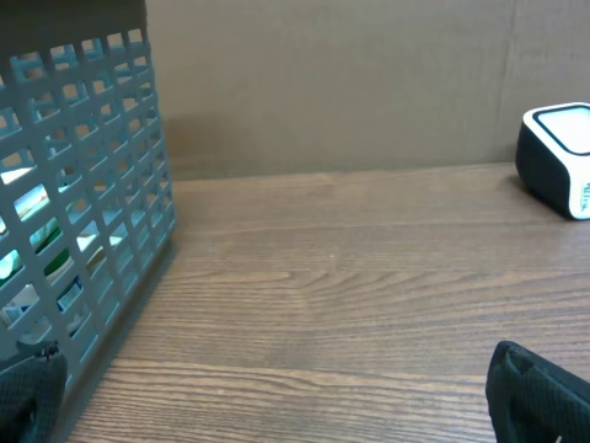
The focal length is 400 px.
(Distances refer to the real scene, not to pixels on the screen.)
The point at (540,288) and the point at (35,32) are forty-two centimetres apart.
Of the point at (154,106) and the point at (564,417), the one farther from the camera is the point at (154,106).
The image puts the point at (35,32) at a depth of twenty-two centimetres.
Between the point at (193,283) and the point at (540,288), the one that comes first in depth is the point at (540,288).
